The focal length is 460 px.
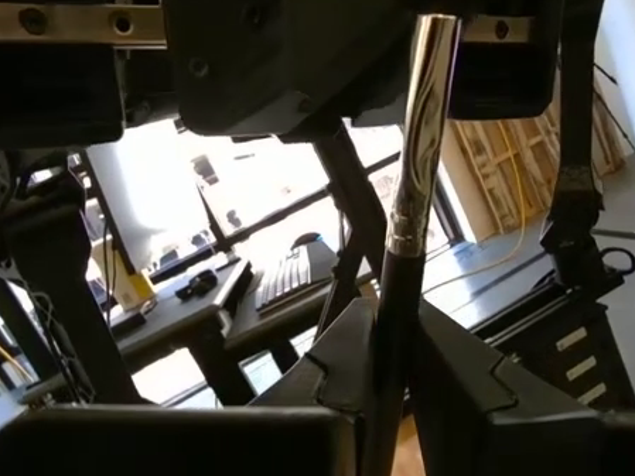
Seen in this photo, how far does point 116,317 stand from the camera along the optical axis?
119.3cm

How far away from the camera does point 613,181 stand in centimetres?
351.3

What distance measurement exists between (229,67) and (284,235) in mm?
3057

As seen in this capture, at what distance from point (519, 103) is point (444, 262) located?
343.1 centimetres

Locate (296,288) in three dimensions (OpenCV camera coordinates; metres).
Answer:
(-0.046, 0.112, 1.017)

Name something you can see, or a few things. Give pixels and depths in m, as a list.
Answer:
- thin brush (406, 192): 0.081 m

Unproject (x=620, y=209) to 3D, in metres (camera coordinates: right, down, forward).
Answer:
(2.069, -0.193, 2.997)

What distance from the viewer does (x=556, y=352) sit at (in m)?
0.569

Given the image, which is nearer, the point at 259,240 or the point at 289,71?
the point at 289,71

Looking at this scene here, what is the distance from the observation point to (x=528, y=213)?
3.394 m

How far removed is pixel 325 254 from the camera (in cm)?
119.8

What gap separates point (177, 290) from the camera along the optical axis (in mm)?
1188

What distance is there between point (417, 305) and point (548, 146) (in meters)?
3.714

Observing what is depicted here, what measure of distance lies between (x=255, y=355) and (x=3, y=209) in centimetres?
62.7

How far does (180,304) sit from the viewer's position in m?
1.112

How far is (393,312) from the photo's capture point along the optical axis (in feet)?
0.284

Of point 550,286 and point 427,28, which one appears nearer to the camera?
point 427,28

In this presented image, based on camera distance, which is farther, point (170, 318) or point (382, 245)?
point (170, 318)
